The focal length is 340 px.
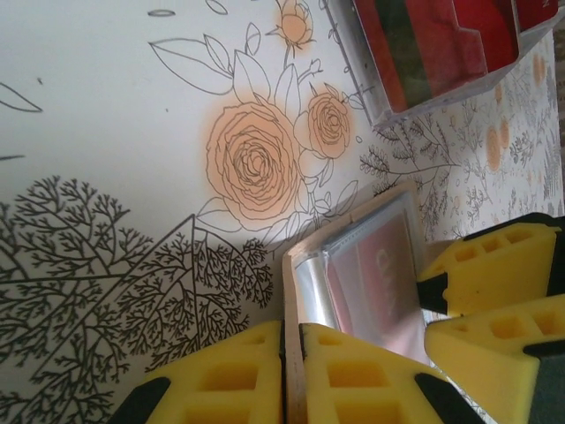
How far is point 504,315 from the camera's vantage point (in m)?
0.120

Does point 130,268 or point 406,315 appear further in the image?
point 406,315

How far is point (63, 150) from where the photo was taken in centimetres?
7.4

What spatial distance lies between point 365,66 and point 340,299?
9.9 centimetres

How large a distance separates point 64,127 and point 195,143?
0.032 metres

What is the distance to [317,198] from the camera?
0.434 feet

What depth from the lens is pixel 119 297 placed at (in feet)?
0.270

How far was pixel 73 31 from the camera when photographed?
7.6 centimetres

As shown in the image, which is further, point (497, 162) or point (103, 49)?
point (497, 162)

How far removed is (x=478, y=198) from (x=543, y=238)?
128 millimetres

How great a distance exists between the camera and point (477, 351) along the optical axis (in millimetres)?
115

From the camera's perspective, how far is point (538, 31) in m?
0.157

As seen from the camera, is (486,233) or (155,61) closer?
(155,61)

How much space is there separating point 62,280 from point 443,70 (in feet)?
0.498

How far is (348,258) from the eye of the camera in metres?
0.135

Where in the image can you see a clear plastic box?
[366,93]

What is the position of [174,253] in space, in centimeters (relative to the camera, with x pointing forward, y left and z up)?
(9.2, 3.0, -1.1)

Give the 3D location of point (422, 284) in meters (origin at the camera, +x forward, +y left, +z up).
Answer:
(0.164, -0.065, -0.034)
